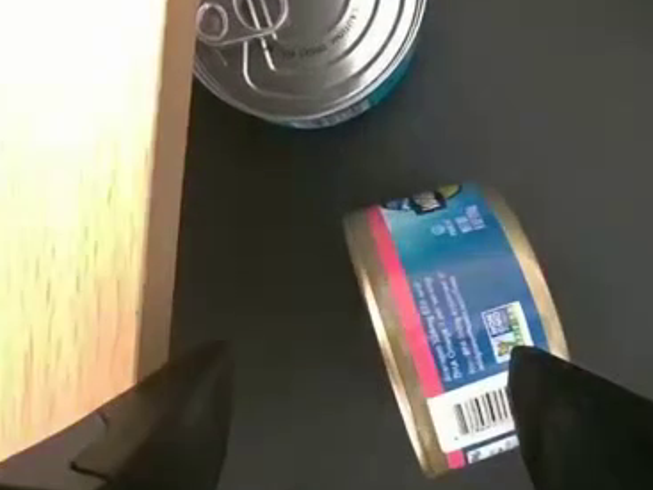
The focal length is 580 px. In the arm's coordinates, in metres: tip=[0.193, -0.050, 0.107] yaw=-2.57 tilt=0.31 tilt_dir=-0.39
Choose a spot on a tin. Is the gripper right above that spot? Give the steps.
Tin: pixel (445, 261)
Going straight down, the gripper lands at: (388, 330)
Offset right in the image ~ 0.013 m
Offset up in the image ~ 0.016 m
Image right, in the arm's axes = (cos(yaw), sin(yaw)) = (cos(-2.57), sin(-2.57)) = (-0.841, -0.541)
Image up, in the arm's axes = (-sin(yaw), cos(yaw)) = (0.541, -0.841)
Move = offset right * image right + offset up * image up = 0.013 * (-0.841, -0.541) + 0.016 * (0.541, -0.841) = (-0.002, -0.020) m
New position = tip + move = (0.193, -0.050) + (-0.002, -0.020) = (0.191, -0.070) m
Length of the move = sqrt((-0.002)**2 + (-0.020)**2) = 0.02010 m
Lined up (within 0.02 m)? 0.02010 >= 0.02, so no
